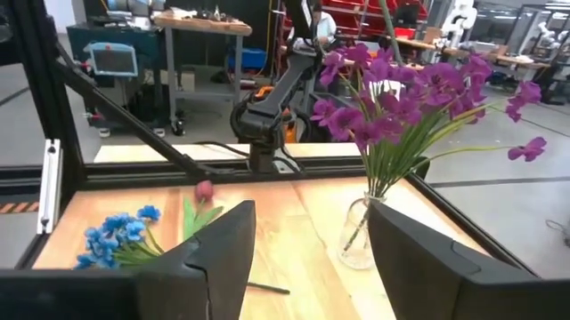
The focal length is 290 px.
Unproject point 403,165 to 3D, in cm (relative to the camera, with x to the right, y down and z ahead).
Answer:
(15.2, 0.6, 37.4)

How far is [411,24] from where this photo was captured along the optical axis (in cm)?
374.4

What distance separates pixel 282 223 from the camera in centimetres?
52.4

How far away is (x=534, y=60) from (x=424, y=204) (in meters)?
5.735

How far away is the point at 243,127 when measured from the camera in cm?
57.8

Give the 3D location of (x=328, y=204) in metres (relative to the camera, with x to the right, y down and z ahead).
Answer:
(0.085, 0.089, 0.589)

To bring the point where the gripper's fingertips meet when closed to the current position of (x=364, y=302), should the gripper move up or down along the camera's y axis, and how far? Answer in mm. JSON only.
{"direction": "down", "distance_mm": 179}

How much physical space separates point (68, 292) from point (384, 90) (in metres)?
0.294

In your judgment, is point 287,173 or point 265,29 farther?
point 265,29

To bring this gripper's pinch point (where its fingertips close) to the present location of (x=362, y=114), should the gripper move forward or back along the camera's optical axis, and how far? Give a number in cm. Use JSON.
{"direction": "forward", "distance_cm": 17.2}

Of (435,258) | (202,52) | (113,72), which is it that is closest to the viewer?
(435,258)

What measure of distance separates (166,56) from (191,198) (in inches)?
85.46

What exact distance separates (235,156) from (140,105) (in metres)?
2.305

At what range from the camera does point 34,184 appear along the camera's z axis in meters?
0.504

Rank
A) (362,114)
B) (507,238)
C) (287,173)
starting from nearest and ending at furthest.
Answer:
(362,114)
(287,173)
(507,238)

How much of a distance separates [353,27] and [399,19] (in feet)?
2.058

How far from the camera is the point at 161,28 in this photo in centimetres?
224.2

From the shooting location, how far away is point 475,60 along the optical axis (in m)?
0.306

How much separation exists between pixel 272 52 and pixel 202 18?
4.929 ft

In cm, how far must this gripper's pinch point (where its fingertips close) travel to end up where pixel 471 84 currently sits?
28.2

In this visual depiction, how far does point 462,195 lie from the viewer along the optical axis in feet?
7.599

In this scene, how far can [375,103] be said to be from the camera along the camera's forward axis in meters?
0.292

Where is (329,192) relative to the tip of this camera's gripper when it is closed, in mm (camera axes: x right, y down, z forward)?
(85, 50, 520)

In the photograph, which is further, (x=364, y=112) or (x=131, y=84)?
(x=131, y=84)

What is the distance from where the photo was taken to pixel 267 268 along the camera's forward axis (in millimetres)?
432

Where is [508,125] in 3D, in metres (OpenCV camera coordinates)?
(3.220, -0.514, 4.123)
